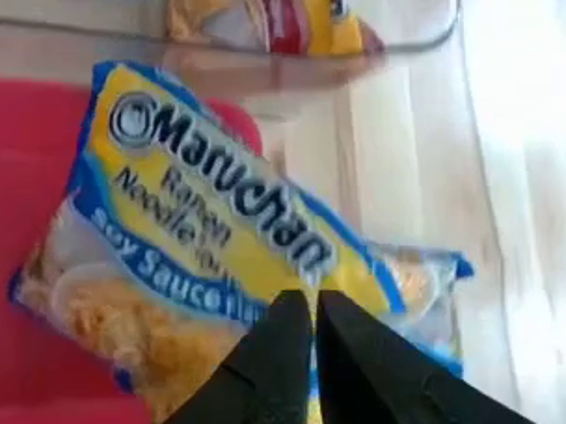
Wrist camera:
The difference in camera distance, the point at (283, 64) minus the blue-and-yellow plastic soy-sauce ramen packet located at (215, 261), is 141 millimetres.
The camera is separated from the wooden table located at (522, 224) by 390 millimetres.
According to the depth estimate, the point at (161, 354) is 152 millimetres from the camera.
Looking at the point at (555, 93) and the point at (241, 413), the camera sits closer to the point at (241, 413).
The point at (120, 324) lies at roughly 153 millimetres from the camera.
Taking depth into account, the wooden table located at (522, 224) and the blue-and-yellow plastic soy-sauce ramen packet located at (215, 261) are 293 millimetres apart.
